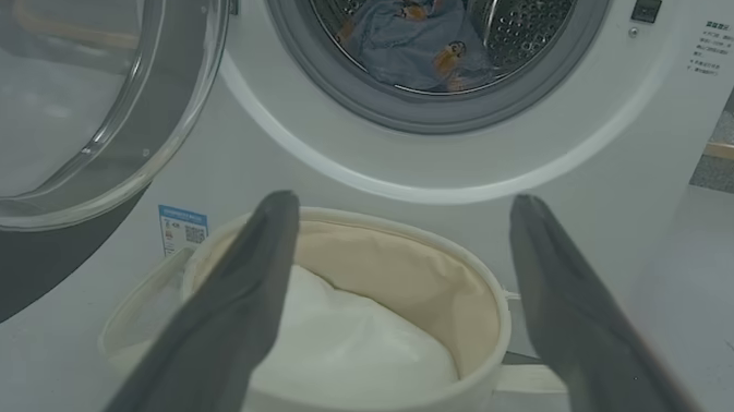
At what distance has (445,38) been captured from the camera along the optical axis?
61.8 cm

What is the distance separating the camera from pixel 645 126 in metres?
0.48

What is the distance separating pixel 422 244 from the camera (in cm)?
60.5

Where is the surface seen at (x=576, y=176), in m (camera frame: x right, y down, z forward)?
(0.214, -0.030, 0.534)

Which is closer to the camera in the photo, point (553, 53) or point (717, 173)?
point (553, 53)

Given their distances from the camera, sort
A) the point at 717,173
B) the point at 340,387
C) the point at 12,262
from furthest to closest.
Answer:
the point at 717,173 > the point at 340,387 > the point at 12,262

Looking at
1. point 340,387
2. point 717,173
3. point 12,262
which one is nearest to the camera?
point 12,262

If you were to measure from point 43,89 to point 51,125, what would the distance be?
0.088ft

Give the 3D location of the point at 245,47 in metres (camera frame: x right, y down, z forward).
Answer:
(-0.127, -0.166, 0.561)

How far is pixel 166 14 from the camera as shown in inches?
16.91

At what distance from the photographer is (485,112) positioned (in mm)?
541

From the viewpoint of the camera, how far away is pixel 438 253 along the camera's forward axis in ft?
1.96

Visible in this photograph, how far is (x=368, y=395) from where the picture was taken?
1.864 ft

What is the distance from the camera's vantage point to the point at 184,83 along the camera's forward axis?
1.368 ft

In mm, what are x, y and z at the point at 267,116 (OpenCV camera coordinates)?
(-110, -100, 600)

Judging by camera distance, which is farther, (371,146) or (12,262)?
(371,146)

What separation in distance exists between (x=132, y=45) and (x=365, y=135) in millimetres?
253

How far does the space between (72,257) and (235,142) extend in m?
0.21

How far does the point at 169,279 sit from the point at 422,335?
0.932 ft

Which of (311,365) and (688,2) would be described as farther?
(311,365)

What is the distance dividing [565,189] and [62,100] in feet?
1.48

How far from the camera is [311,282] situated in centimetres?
64.8

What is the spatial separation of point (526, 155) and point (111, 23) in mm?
398
